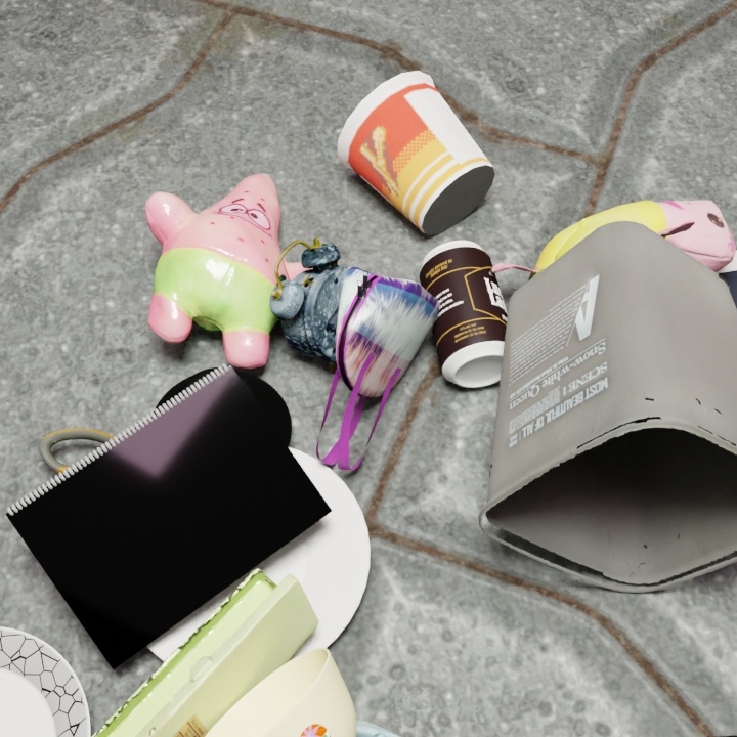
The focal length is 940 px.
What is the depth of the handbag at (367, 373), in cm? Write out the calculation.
Edges: (394, 278), (347, 472)
Real size ≈ 17.4 cm
Apparent size = √((394 - 347)² + (472 - 278)²) = 200 px
Distance = focal length · real size / apparent size = 940 · 17.4 / 200 = 81.8 cm
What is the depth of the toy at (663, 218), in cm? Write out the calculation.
Edges: (494, 265), (731, 261)
Real size ≈ 22.2 cm
Apparent size = √((731 - 494)² + (265 - 261)²) = 237 px
Distance = focal length · real size / apparent size = 940 · 22.2 / 237 = 88.1 cm
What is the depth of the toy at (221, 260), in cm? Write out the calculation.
Edges: (247, 176), (247, 369)
Real size ≈ 18.6 cm
Apparent size = 369 - 176 = 193 px
Distance = focal length · real size / apparent size = 940 · 18.6 / 193 = 90.6 cm
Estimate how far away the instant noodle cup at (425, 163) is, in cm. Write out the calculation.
Edges: (368, 94), (459, 222)
Real size ≈ 16.0 cm
Apparent size = √((459 - 368)² + (222 - 94)²) = 157 px
Distance = focal length · real size / apparent size = 940 · 16.0 / 157 = 95.8 cm
